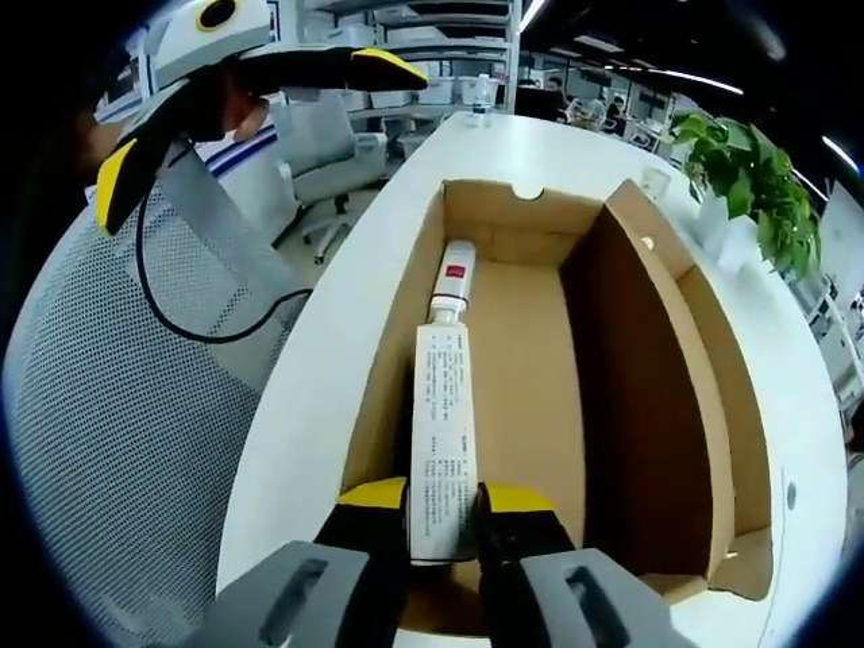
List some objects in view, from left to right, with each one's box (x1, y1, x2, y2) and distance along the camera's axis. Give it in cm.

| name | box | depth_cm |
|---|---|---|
| gray office chair | [271, 90, 386, 265] | 127.5 |
| brown cardboard box | [343, 181, 772, 634] | 17.9 |
| metal shelf | [348, 104, 471, 120] | 151.0 |
| white storage bin | [400, 134, 429, 159] | 185.1 |
| white tube | [429, 240, 477, 324] | 21.5 |
| clear plastic cup | [639, 167, 671, 204] | 40.9 |

